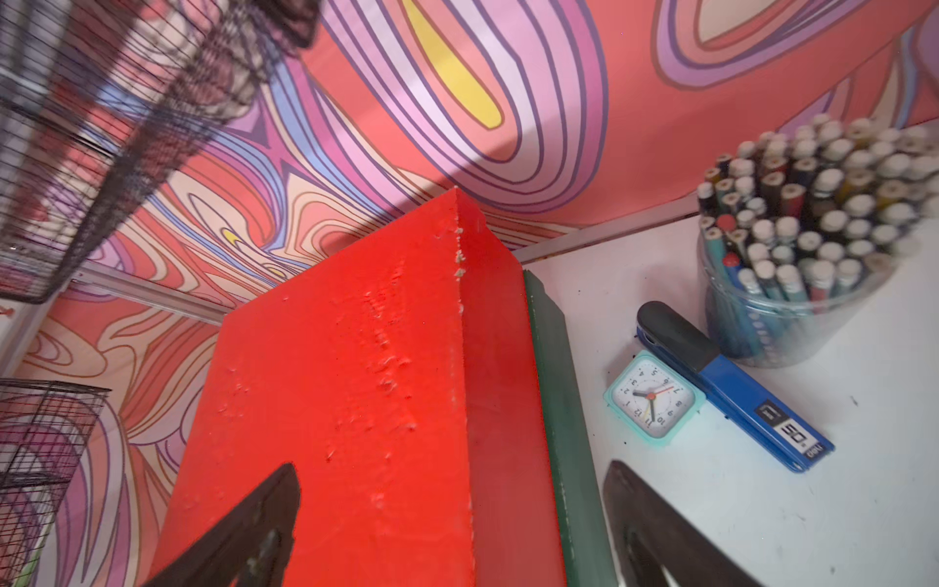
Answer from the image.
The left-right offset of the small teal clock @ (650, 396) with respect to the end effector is 17.5 centimeters right.
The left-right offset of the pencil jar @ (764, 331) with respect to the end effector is 20.5 centimeters right.
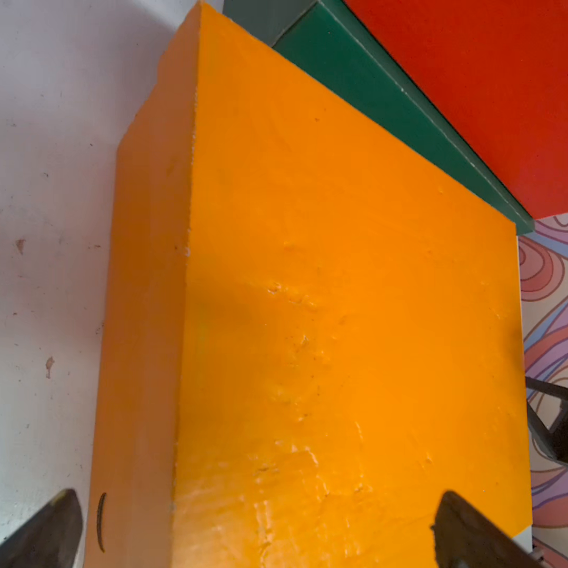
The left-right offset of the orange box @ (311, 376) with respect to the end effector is 2.7 centimeters right.
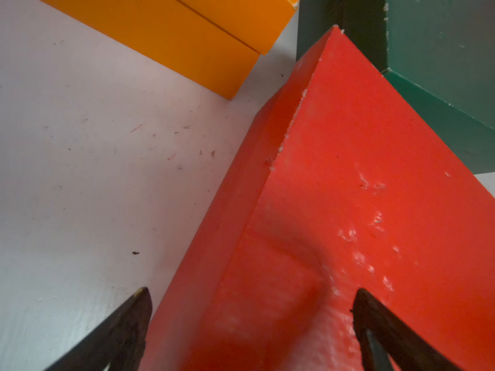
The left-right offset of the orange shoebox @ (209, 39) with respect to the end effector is 2.9 centimeters left.
